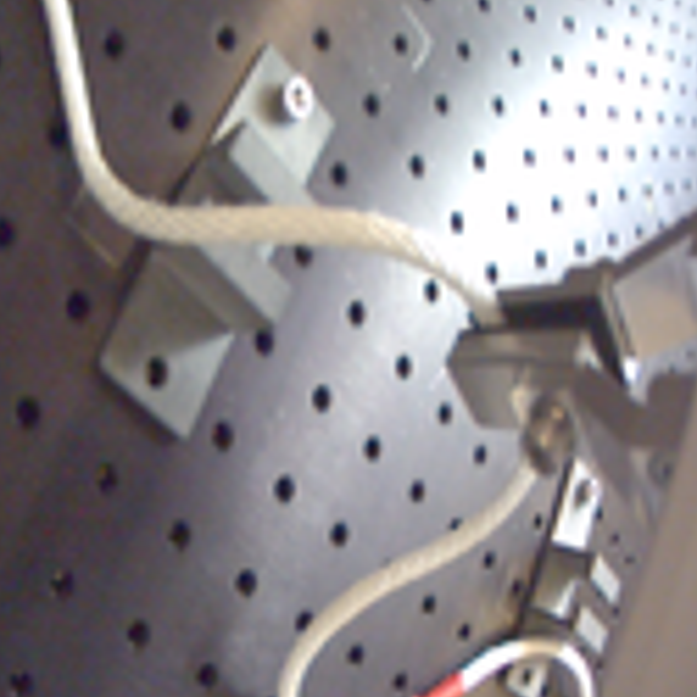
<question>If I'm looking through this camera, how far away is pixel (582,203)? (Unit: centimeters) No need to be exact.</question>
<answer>28 cm</answer>
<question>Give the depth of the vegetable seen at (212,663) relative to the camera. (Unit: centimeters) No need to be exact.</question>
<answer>The camera can't see the vegetable from here.</answer>
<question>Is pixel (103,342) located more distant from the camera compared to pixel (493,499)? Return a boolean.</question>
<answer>False</answer>
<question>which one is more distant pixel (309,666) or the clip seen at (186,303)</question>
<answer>Pixel (309,666)</answer>
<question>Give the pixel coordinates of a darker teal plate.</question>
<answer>I don't see any darker teal plate in this image.</answer>
